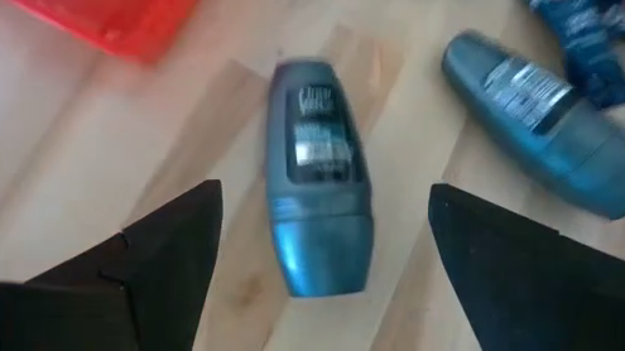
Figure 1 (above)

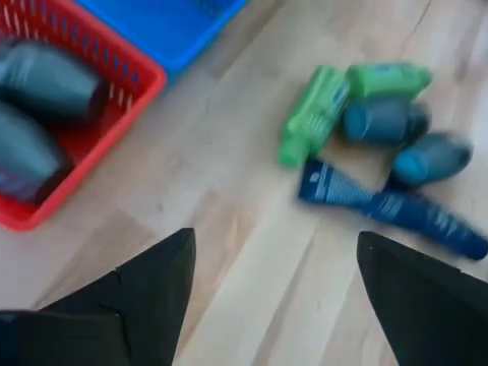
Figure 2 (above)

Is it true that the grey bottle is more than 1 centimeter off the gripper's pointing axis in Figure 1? Yes
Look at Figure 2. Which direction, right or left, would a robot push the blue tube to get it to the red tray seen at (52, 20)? Left
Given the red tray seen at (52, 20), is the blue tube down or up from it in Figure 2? Down
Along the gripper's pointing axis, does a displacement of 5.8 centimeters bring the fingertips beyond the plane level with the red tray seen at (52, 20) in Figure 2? No
